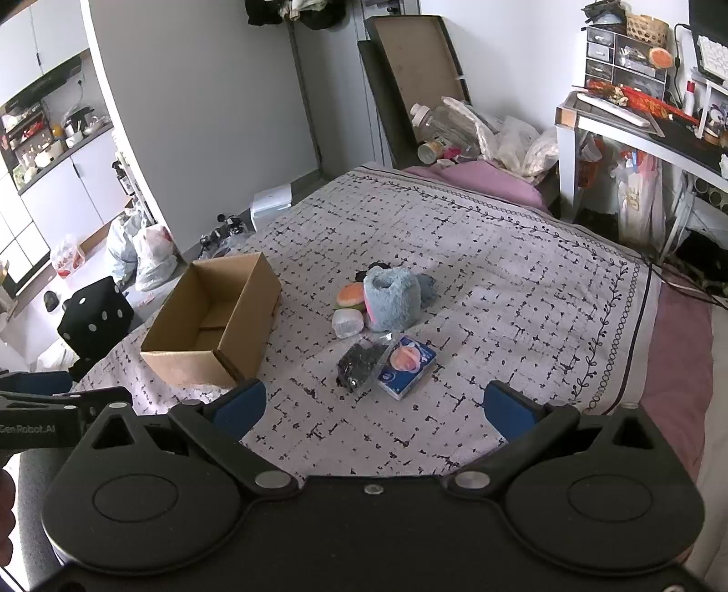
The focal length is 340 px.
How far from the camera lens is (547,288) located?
48.5cm

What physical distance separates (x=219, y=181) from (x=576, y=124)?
1.518m

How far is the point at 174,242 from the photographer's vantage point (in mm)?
1428

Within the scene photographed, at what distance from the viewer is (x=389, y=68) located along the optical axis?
2.575 ft

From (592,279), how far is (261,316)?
0.539 meters

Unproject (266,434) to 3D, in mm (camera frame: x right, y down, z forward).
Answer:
(-135, 169, 391)

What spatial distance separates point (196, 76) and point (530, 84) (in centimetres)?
134.4

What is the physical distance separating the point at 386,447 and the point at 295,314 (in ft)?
0.891

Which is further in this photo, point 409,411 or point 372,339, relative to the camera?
point 372,339

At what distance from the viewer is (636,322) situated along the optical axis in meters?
0.420

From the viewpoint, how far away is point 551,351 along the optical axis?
0.410 m

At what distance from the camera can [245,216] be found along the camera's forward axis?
1.608 m

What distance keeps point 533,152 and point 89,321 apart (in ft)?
5.331

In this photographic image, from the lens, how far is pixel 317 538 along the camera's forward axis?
1.65 inches

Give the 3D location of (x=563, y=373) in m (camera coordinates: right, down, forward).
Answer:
(0.247, 0.095, 0.385)

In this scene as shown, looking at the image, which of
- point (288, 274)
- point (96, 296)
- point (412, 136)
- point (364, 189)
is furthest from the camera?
point (96, 296)

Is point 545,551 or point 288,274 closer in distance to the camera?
point 545,551

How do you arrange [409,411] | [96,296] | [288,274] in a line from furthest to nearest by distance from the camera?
[96,296]
[288,274]
[409,411]

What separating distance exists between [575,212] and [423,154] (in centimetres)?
46.9

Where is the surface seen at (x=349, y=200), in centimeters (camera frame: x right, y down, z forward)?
(-5.6, -22.8, 75.4)

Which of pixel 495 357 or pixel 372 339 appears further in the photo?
pixel 372 339

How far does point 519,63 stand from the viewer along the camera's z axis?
0.816 m

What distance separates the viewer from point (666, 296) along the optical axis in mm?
429
